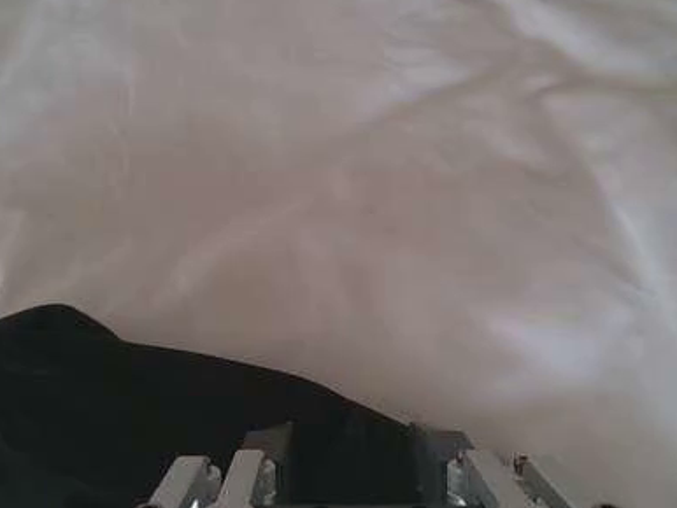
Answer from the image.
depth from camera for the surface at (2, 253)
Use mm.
339
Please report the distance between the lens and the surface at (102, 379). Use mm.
239
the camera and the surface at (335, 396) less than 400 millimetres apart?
Yes.
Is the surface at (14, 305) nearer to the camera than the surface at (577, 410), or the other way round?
surface at (577, 410)
